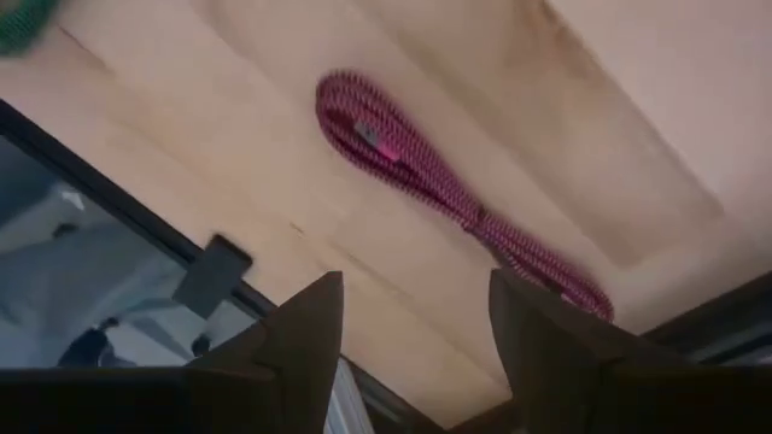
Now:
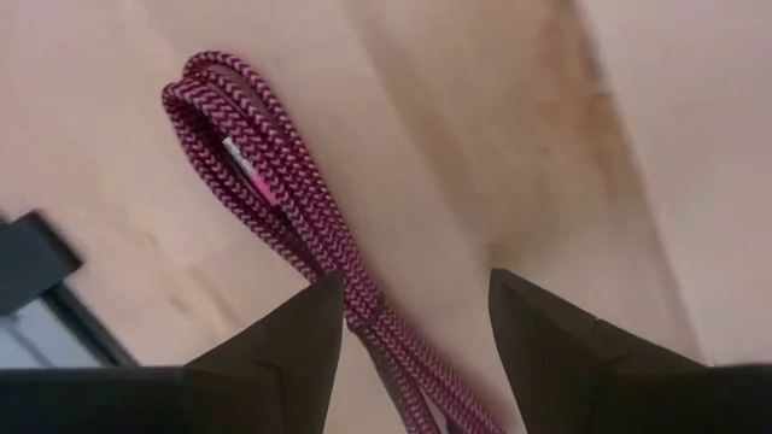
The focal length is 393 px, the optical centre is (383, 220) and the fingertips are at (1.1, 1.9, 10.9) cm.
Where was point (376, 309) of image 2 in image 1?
[480, 215]
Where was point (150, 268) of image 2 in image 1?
[297, 249]
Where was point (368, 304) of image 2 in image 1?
[474, 212]
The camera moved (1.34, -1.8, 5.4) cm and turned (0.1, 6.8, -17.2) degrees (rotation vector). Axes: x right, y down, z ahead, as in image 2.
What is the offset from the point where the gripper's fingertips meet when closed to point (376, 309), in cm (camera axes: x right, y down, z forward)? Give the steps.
In image 1: (480, 215)
Lens distortion: small
With the camera's turn undone = (480, 215) rotated by (-0.1, -6.8, 17.2) degrees = (430, 237)
Shift in y = 237 − 309 = -72 px
Pixels from centre = 237 − 220 = 17 px
Depth = (focal length × move down − pixels from centre × move ahead) / shift = (393 × (-1.8) − 17 × 5.4) / (-72) = (-707.4 − 91.8) / (-72) = -799.2 / (-72) = 11.1 cm
Right of the camera = (x − centre x) × depth / focal length = (376 − 383) × 11.1 / 393 = -0.2 cm
Down from the camera = (y − centre y) × depth / focal length = (309 − 220) × 11.1 / 393 = 2.5 cm
From the fingertips = (right, down, depth) − fingertips = (-0.2, 2.5, 11.1) − (1.1, 1.9, 10.9) = (-1.3, 0.6, 0.2) cm
Between the fingers? yes
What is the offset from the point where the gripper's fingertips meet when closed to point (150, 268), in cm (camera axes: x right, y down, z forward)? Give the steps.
In image 1: (297, 249)
Lens distortion: small
With the camera's turn undone = (297, 249) rotated by (-0.1, -6.8, 17.2) degrees = (242, 216)
Shift in x = 242 − 150 = 92 px
Pixels from centre = 242 − 383 = -141 px
Depth = (focal length × move right − pixels from centre × move ahead) / shift = (393 × 1.34 − (-141) × 5.4) / 92 = (526.62 − (-761.4)) / 92 = 1288.02 / 92 = 14.0 cm
Right of the camera = (x − centre x) × depth / focal length = (150 − 383) × 14.0 / 393 = -8.3 cm
Down from the camera = (y − centre y) × depth / focal length = (268 − 220) × 14.0 / 393 = 1.7 cm
From the fingertips = (right, down, depth) − fingertips = (-8.3, 1.7, 14.0) − (1.1, 1.9, 10.9) = (-9.4, -0.2, 3.1) cm
Between the fingers? no
